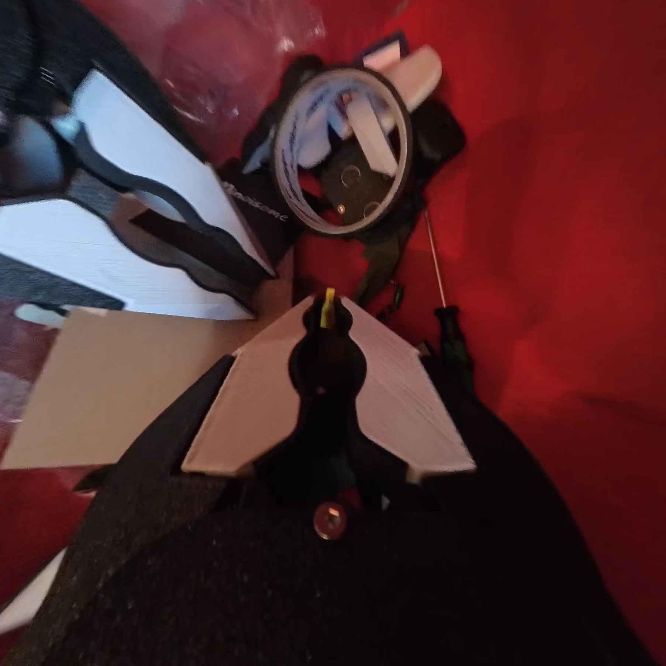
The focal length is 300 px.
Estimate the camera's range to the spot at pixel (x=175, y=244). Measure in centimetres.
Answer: Looks like 15.4 centimetres.
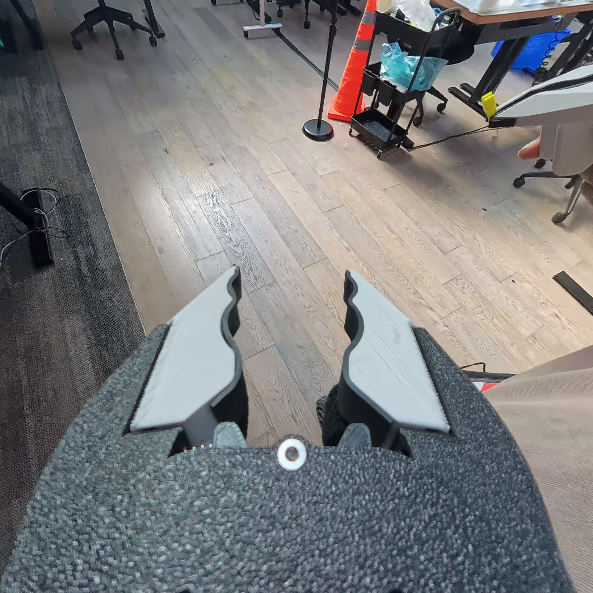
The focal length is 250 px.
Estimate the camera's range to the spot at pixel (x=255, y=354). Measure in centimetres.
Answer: Looks like 114.2 centimetres.
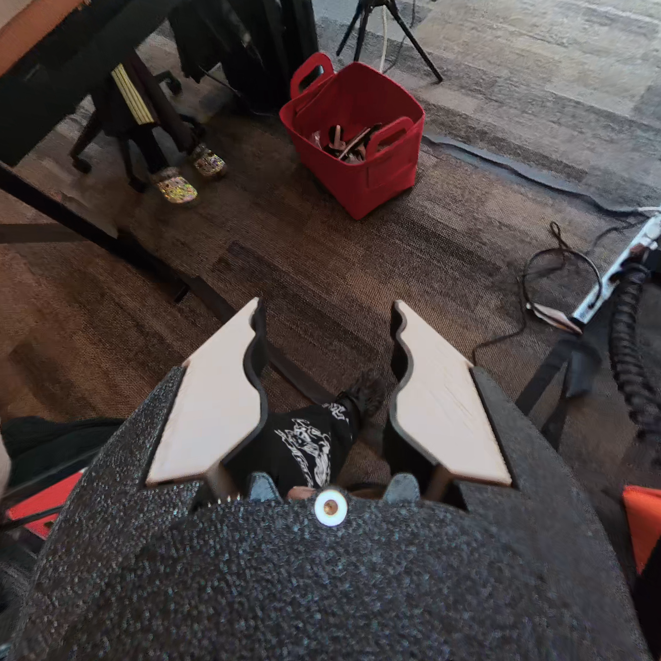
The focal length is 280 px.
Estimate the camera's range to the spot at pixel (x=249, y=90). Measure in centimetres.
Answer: Looks like 130.3 centimetres.
